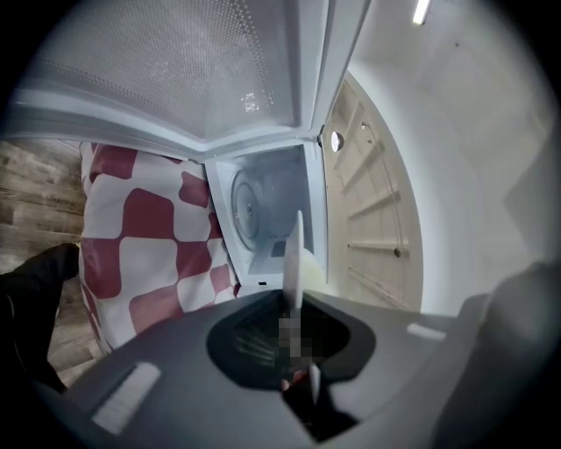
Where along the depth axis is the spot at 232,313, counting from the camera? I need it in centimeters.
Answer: 6.2cm
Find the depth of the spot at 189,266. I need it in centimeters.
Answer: 21.0cm
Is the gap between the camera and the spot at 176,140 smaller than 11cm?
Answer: no
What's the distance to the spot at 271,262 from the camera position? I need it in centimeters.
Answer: 38.5cm
